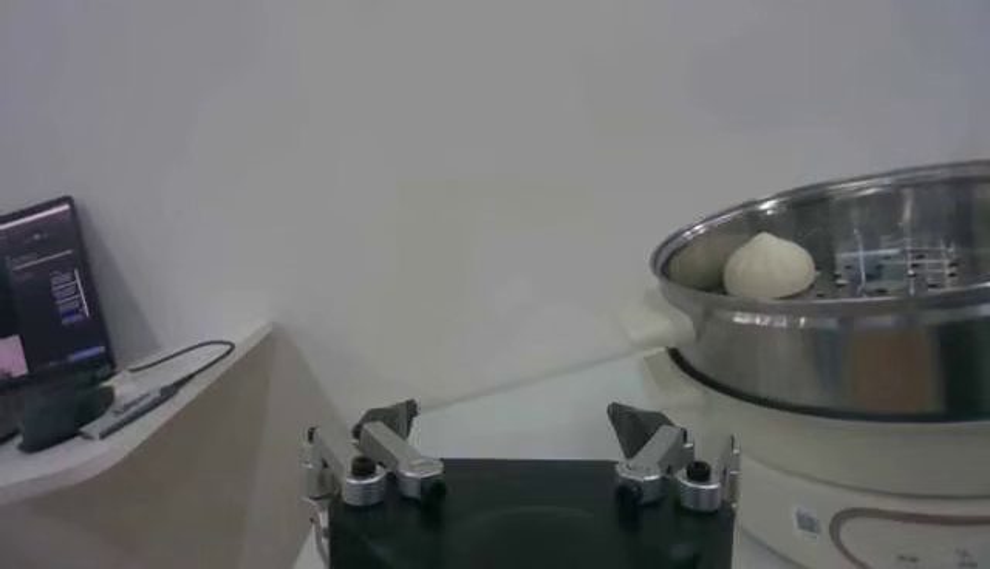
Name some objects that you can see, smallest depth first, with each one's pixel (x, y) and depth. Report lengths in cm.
1. metal steamer pot: [876, 376]; 27.7 cm
2. white steamed bun: [768, 266]; 46.6 cm
3. black laptop: [53, 330]; 70.7 cm

